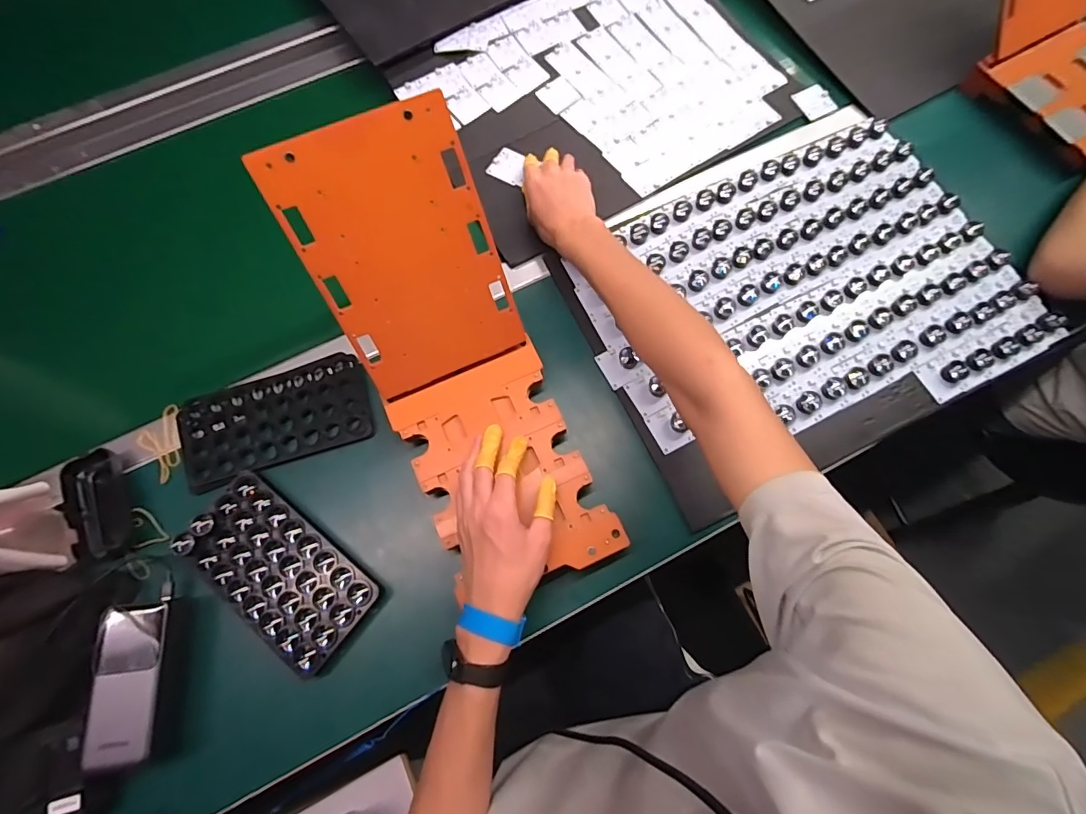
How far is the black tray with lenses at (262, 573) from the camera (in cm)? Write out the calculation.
Edge pixels: (212, 505), (347, 638)
Physical span ≈ 19.0 cm
Span in pixels = √((347 − 212)² + (638 − 505)²) = 190 px
Focal length ≈ 480 px
Depth = focal length × physical span / span in pixels = 480 × 19.0 / 190 = 48.0 cm
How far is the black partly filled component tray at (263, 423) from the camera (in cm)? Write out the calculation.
Edge pixels: (181, 451), (369, 392)
Physical span ≈ 22.1 cm
Span in pixels = √((369 − 181)² + (451 − 392)²) = 197 px
Depth = focal length × physical span / span in pixels = 480 × 22.1 / 197 = 53.8 cm
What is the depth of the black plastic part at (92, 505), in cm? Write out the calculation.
Edge pixels: (81, 455), (115, 558)
Physical span ≈ 11.5 cm
Span in pixels = √((115 − 81)² + (558 − 455)²) = 108 px
Depth = focal length × physical span / span in pixels = 480 × 11.5 / 108 = 51.1 cm
